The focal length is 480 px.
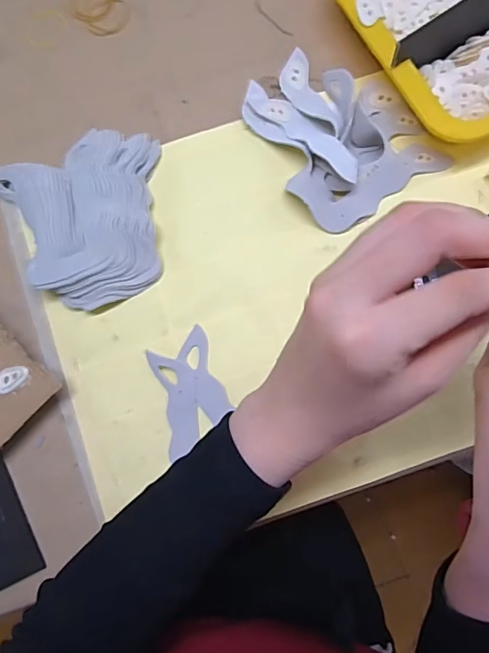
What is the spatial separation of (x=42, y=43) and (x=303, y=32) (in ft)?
0.752

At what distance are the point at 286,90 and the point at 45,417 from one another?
0.338 m

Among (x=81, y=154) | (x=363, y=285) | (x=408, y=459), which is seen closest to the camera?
(x=363, y=285)

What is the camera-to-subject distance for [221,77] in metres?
0.420

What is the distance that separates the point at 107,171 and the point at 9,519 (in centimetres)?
28.0

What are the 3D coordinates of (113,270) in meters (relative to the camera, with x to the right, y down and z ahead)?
(-0.103, -0.044, 0.374)

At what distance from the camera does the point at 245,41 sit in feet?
1.389

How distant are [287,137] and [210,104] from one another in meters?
0.076

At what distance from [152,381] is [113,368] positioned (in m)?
0.034

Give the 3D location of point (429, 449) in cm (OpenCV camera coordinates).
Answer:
(13.7, 9.0, 35.2)

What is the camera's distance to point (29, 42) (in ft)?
1.386

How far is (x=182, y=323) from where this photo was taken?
387 mm

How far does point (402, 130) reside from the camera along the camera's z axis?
0.401 metres

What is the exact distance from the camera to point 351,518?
1.047m

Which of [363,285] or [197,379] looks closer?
[363,285]

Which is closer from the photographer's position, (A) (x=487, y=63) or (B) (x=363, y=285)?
(B) (x=363, y=285)

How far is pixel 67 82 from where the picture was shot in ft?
1.373

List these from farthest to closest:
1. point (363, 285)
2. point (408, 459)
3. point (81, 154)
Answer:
point (81, 154) > point (408, 459) > point (363, 285)

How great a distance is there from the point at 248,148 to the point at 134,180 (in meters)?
0.100

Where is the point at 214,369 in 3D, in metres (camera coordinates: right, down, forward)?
(-0.024, 0.034, 0.381)

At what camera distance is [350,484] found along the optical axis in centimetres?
35.1

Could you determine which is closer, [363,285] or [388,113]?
[363,285]

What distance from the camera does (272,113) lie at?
0.407 m
